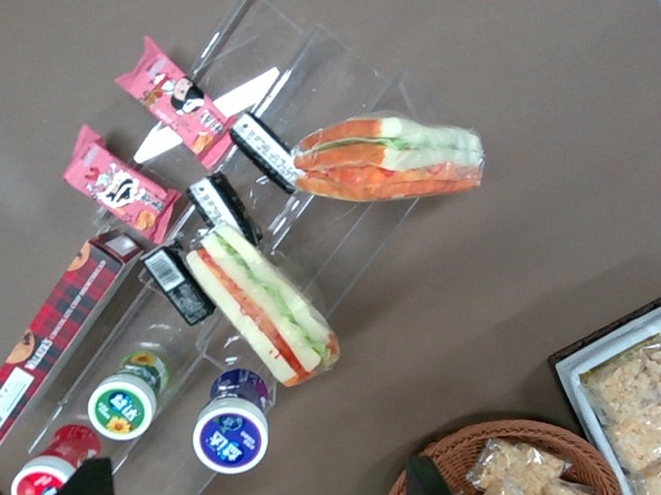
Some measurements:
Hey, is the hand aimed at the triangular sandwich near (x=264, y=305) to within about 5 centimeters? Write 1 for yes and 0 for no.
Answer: 1
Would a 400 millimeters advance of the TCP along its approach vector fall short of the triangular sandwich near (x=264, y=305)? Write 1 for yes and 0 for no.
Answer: 0
